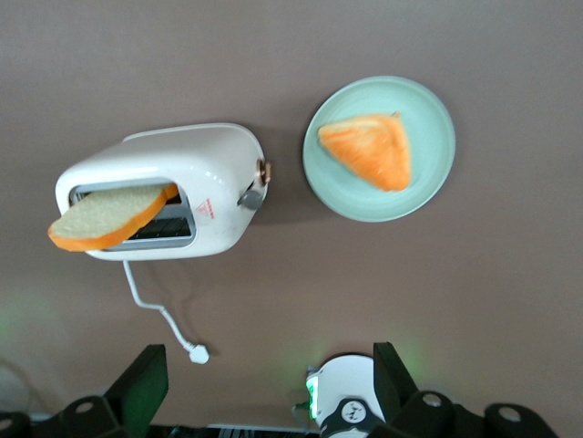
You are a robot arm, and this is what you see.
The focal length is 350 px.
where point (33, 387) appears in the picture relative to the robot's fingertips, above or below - below
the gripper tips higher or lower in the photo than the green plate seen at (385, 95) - lower
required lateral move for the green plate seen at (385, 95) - right
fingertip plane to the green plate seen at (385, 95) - 33 centimetres
